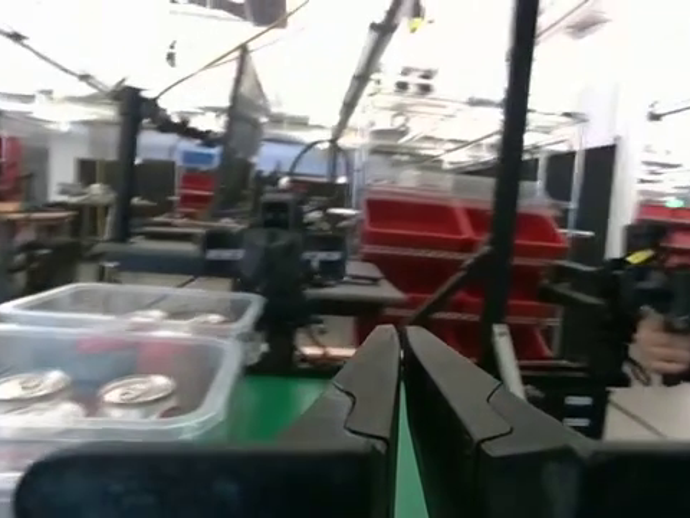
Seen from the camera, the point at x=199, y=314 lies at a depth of 648 millimeters.
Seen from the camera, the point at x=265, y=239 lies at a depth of 601 millimeters.
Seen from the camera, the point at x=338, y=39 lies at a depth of 4127 millimeters.
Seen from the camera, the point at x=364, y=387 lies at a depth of 73 millimeters.
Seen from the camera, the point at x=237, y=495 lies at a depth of 36 millimeters.
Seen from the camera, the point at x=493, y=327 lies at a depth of 798 millimeters.
